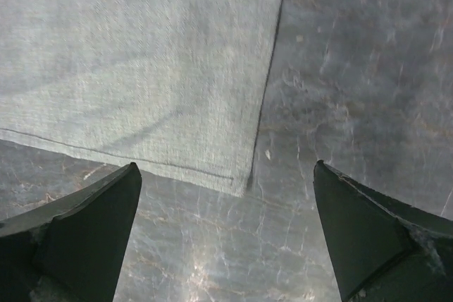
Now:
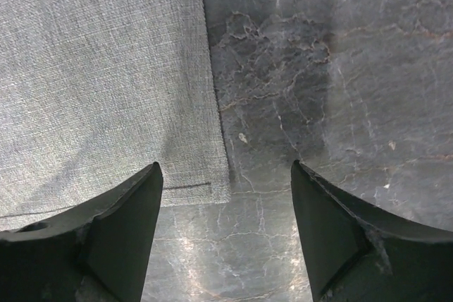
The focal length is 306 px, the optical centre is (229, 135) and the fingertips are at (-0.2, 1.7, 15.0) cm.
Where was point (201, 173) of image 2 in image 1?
[230, 168]
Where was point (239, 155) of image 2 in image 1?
[261, 166]
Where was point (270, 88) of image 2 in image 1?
[298, 126]
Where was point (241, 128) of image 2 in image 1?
[269, 146]
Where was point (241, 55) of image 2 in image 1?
[286, 96]
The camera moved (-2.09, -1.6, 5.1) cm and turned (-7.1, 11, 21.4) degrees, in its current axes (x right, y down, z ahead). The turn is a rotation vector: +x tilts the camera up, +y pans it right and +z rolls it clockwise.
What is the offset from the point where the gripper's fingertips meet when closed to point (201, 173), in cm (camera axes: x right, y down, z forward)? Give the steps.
In image 1: (230, 168)
Lens distortion: small
With the camera's turn undone = (230, 168) rotated by (7.1, -11, -21.4) degrees = (177, 139)
Parallax in y = 139 − 173 = -34 px
Pixels from centre = 139 − 135 = 4 px
Depth = (focal length × move down − pixels from centre × move ahead) / parallax = (306 × (-1.6) − 4 × 5.1) / (-34) = (-489.6 − 20.4) / (-34) = -510 / (-34) = 15.0 cm
Right of the camera = (x − centre x) × depth / focal length = (201 − 229) × 15.0 / 306 = -1.4 cm
Down from the camera = (y − centre y) × depth / focal length = (173 − 135) × 15.0 / 306 = 1.9 cm
From the fingertips = (right, down, depth) − fingertips = (-1.4, 1.9, 15.0) − (-0.2, 1.7, 15.0) = (-1.2, 0.2, 0.0) cm
If I closed now, would that point be between the fingertips? yes
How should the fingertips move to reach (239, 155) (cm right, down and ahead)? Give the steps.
In image 1: (261, 166)
Lens distortion: small
With the camera's turn undone = (261, 166) rotated by (7.1, -11, -21.4) degrees = (205, 126)
Parallax in x = 205 − 239 = -34 px
Pixels from centre = 205 − 229 = -24 px
Depth = (focal length × move right − pixels from centre × move ahead) / parallax = (306 × (-2.09) − (-24) × 5.1) / (-34) = (-639.54 − (-122.4)) / (-34) = -517.14 / (-34) = 15.2 cm
Right of the camera = (x − centre x) × depth / focal length = (239 − 229) × 15.2 / 306 = 0.5 cm
Down from the camera = (y − centre y) × depth / focal length = (155 − 135) × 15.2 / 306 = 1.0 cm
From the fingertips = (right, down, depth) − fingertips = (0.5, 1.0, 15.2) − (-0.2, 1.7, 15.0) = (0.7, -0.7, 0.2) cm
If I closed now, would that point be between the fingertips? maybe
